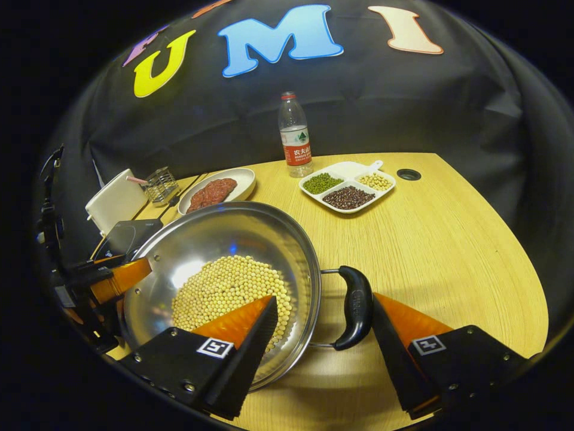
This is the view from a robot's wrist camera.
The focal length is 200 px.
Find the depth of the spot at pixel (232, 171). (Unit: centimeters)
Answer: 50.0 centimeters
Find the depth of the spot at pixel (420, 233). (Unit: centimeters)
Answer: 21.9 centimeters
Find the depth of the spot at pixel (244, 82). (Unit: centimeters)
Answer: 40.4 centimeters
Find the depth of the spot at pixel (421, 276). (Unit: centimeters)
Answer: 17.0 centimeters
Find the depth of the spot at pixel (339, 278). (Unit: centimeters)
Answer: 20.7 centimeters
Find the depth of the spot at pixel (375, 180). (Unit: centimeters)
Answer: 33.8 centimeters
